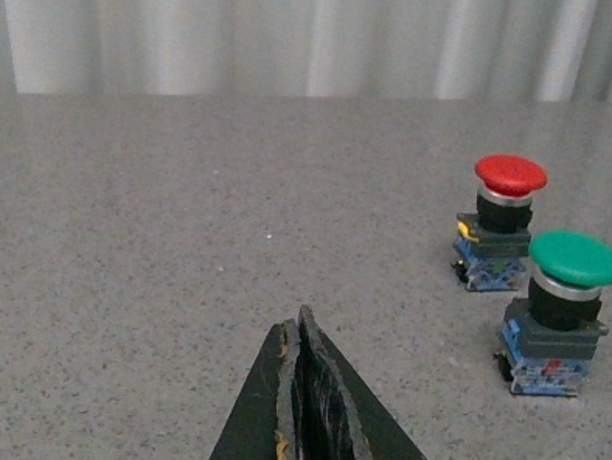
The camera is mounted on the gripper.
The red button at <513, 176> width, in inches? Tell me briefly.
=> Around 1.5 in, I'd say.
